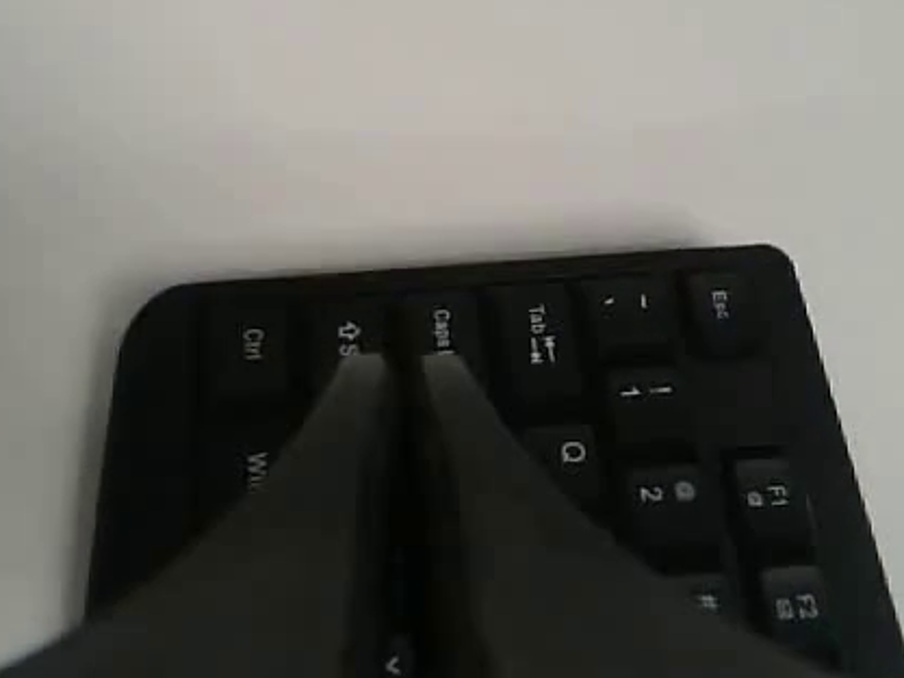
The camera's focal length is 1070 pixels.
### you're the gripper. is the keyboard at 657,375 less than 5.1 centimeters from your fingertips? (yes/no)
no

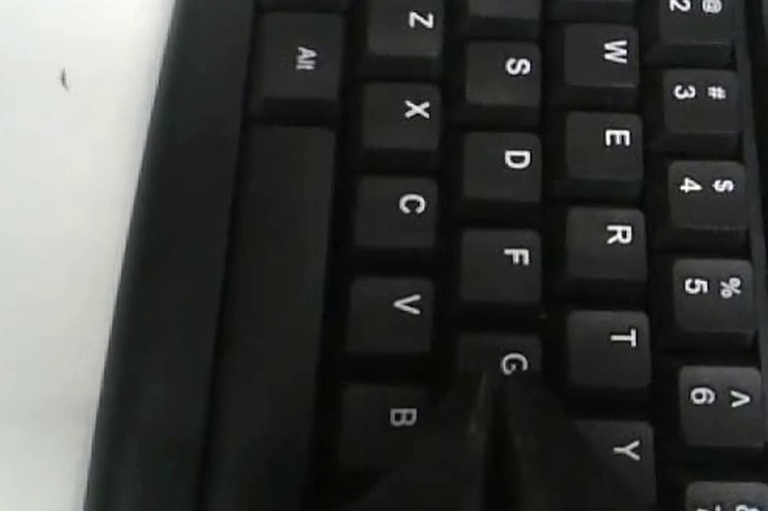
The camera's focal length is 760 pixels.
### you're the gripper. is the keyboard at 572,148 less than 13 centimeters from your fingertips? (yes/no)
yes

